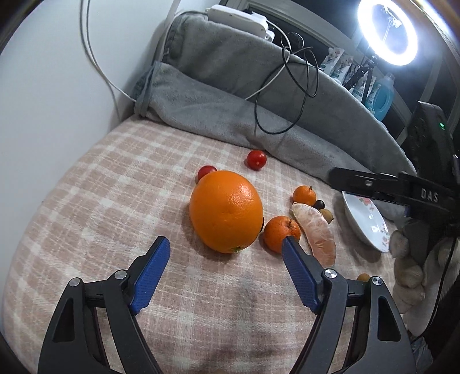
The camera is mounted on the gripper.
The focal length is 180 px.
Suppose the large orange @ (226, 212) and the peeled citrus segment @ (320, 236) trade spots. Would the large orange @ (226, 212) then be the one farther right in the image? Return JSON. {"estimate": "yes"}
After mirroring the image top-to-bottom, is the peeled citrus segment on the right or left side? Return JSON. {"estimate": "right"}
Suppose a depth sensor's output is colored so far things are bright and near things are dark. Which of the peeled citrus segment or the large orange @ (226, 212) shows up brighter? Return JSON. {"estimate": "the peeled citrus segment"}
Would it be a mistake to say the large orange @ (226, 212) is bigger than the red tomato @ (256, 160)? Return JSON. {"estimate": "no"}
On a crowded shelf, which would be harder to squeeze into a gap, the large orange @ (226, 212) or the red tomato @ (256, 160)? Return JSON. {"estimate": "the large orange"}
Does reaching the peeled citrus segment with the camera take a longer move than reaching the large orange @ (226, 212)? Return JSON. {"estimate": "yes"}
